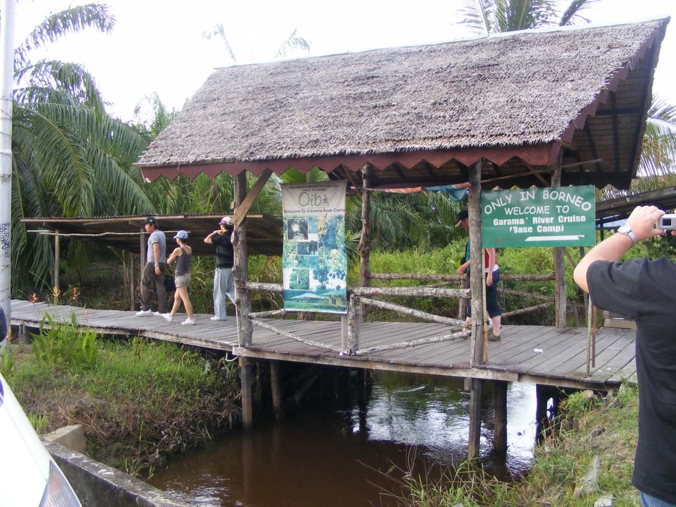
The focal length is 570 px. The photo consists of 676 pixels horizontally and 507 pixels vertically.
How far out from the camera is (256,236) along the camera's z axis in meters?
10.3

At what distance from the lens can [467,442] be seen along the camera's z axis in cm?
733

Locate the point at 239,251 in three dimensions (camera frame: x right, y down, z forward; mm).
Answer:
(-1284, -24, 7418)

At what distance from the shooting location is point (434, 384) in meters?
10.4

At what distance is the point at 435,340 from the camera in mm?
6164

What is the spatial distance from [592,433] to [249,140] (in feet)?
15.6

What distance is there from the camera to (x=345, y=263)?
258 inches

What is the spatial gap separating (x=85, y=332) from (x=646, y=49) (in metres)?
8.25

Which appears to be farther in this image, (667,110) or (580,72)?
(667,110)

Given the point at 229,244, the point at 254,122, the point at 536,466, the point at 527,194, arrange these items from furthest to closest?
1. the point at 229,244
2. the point at 254,122
3. the point at 527,194
4. the point at 536,466

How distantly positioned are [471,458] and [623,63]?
14.6ft

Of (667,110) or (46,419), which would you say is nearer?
(46,419)

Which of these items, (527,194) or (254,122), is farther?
(254,122)

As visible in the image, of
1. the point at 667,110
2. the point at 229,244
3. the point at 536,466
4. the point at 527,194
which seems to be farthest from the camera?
the point at 667,110

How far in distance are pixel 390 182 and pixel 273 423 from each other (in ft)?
13.8

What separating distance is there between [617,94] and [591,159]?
2.25 meters

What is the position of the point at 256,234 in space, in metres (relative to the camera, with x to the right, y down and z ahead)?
(-1.44, -0.33, 10.11)

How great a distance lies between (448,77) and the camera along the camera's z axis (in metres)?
7.02

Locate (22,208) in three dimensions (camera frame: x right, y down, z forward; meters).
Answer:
(-7.86, -1.11, 14.19)

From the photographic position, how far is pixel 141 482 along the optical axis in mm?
4082

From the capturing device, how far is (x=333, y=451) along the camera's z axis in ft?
24.0

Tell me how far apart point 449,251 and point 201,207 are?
638cm

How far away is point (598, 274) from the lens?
85.7 inches
